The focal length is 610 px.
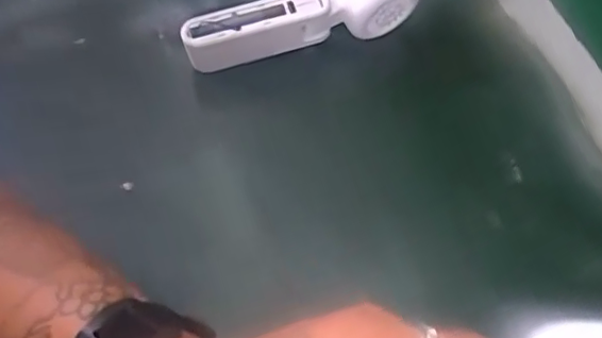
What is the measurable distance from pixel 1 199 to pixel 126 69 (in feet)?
0.463

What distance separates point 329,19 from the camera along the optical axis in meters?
0.421

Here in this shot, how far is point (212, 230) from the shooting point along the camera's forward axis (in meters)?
0.404

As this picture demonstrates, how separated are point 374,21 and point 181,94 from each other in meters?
0.144

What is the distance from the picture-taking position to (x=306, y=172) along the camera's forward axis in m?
0.421

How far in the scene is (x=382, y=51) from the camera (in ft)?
1.471

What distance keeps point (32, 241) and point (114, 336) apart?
74mm

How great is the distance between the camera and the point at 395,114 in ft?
1.427

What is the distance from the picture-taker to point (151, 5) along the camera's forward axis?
0.457 meters

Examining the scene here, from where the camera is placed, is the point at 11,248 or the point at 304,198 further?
the point at 304,198

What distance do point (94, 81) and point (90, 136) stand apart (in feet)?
0.148

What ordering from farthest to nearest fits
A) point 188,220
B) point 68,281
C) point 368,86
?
point 368,86
point 188,220
point 68,281

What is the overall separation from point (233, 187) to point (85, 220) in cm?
9.4

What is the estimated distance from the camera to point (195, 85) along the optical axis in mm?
425

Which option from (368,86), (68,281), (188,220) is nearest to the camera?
(68,281)

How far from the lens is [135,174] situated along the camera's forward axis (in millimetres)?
399

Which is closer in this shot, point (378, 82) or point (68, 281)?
point (68, 281)

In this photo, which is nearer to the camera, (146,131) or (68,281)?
(68,281)

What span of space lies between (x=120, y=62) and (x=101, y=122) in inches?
1.94

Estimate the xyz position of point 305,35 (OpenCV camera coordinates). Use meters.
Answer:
(0.004, -0.093, 0.429)

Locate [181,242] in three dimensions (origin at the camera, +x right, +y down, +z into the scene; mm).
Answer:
(-77, 48, 399)

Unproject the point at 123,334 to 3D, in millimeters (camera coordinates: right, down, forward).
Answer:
(-77, 72, 268)

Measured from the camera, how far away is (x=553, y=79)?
1.403 ft
